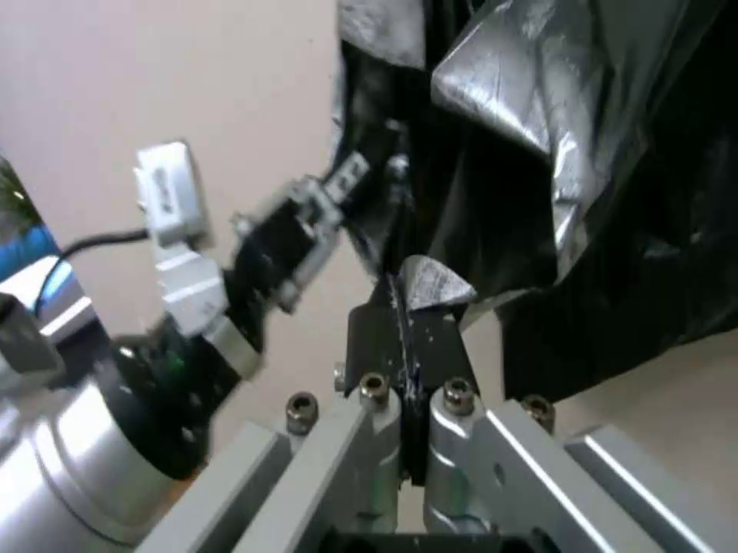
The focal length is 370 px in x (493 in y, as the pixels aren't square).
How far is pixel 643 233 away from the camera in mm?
278

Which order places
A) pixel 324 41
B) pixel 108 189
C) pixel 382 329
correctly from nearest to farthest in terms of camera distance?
pixel 382 329 → pixel 324 41 → pixel 108 189

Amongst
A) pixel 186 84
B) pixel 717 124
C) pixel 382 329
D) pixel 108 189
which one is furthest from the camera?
pixel 108 189

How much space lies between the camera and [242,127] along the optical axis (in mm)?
574

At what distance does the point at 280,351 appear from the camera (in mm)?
786

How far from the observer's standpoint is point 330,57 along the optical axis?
0.440 meters

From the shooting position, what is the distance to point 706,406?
0.364 meters

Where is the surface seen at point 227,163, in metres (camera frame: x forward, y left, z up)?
(0.632, 0.241, 0.142)

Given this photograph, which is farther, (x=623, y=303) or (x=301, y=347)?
(x=301, y=347)

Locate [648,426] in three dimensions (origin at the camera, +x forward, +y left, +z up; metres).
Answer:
(0.405, -0.301, -0.122)

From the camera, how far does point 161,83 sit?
0.651 m

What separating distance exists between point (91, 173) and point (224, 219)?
56.5cm

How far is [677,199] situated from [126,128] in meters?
0.924

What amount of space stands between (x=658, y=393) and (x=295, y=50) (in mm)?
498

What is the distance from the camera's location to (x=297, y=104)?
1.625 ft

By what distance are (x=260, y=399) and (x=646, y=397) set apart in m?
0.784

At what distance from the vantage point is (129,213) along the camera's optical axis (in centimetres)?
95.0

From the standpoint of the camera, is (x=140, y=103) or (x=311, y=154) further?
(x=140, y=103)

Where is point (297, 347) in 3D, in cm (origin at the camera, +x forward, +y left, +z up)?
(74.2, 14.5, -10.5)

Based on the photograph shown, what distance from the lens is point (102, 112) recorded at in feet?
2.707

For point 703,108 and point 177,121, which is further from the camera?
point 177,121

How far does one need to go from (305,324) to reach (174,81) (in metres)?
0.383

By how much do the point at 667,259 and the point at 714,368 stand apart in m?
0.144
